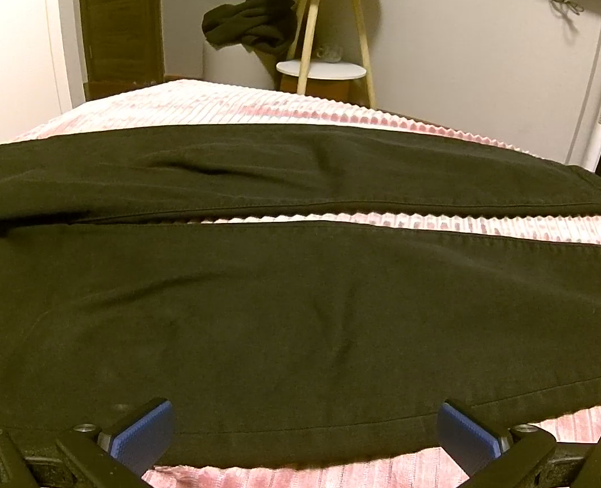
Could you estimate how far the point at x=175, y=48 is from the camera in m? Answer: 2.46 m
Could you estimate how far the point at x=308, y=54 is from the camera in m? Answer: 1.58 m
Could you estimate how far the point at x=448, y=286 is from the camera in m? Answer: 0.29 m
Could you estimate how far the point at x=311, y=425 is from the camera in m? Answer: 0.21 m
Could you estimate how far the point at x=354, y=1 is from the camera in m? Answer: 1.63 m
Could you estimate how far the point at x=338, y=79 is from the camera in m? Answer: 1.69 m
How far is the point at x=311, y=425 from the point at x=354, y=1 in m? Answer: 1.85 m
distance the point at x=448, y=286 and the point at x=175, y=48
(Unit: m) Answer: 2.68 m
